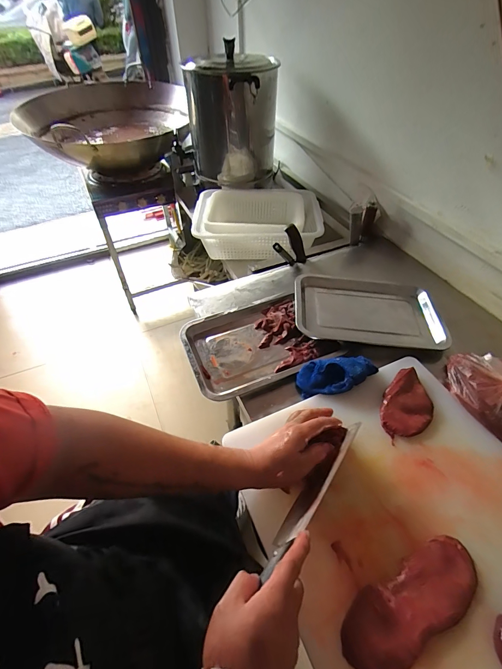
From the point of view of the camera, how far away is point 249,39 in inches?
50.05

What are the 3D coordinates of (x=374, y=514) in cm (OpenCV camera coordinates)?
(16.9, 24.7, 46.0)

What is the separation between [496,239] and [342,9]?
0.881m

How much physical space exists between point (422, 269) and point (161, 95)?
1589 mm

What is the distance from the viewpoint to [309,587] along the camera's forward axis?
40.1 cm

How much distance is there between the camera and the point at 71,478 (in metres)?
0.350

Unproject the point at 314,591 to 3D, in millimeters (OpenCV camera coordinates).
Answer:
(76, 307, 399)

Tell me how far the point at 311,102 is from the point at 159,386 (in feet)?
4.364

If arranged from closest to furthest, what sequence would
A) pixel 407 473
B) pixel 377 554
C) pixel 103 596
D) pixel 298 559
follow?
1. pixel 103 596
2. pixel 298 559
3. pixel 377 554
4. pixel 407 473

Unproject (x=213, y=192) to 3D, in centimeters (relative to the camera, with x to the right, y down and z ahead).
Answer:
(-12.3, -46.3, 108.7)

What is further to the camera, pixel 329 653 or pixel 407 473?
pixel 407 473

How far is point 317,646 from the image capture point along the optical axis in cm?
36.6

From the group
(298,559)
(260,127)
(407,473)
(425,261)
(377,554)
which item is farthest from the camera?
(260,127)

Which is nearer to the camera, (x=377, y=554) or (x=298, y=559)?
(x=298, y=559)

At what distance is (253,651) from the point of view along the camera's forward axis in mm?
283

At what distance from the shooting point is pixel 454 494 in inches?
18.81

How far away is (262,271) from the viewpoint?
86.3 cm

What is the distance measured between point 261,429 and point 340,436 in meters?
0.131

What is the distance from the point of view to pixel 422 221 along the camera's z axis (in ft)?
2.649

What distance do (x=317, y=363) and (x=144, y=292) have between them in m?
1.377

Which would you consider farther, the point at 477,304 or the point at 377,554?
the point at 477,304

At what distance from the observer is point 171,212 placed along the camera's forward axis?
7.556 ft

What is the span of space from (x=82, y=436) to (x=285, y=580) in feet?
0.830
